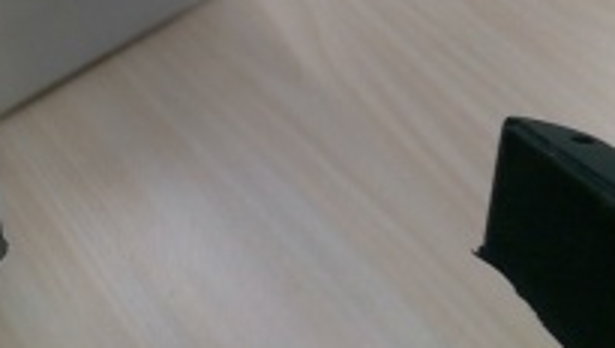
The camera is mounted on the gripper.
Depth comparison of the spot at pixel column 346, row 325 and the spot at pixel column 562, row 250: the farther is the spot at pixel column 346, row 325.
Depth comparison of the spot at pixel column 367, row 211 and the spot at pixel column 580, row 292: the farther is the spot at pixel column 367, row 211.
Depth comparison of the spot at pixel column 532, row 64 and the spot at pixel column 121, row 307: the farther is the spot at pixel column 532, row 64.
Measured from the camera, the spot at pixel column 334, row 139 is 23cm away.
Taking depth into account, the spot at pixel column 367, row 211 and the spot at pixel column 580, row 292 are 14cm apart.
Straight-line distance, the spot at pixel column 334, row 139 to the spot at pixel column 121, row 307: 9cm.
